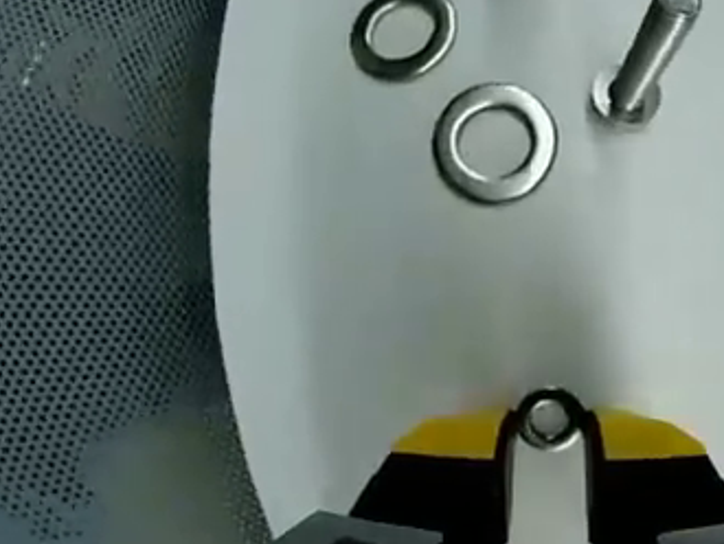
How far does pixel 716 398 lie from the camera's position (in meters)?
0.106

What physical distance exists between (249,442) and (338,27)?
14.8 centimetres

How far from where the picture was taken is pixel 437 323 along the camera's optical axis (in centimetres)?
13.5

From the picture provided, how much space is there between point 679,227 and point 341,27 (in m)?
0.131

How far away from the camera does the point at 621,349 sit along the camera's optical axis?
117 millimetres

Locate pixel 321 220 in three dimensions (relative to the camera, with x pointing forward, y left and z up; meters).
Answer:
(0.148, 0.013, 0.016)

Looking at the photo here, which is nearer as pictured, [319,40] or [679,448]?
[679,448]

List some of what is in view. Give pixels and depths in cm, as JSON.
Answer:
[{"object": "small washer", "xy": [547, 420], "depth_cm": 12.2}]

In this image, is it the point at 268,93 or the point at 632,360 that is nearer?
the point at 632,360

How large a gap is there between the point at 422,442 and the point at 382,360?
48mm

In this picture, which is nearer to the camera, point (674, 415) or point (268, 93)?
point (674, 415)

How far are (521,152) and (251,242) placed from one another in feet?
0.307

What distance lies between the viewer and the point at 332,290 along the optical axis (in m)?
0.147

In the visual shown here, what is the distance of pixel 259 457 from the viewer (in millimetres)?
157

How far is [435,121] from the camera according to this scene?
0.136 metres

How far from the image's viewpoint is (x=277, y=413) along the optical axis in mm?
154

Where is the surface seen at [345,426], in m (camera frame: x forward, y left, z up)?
(0.146, 0.008, -0.049)

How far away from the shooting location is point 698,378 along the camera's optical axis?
0.356 ft
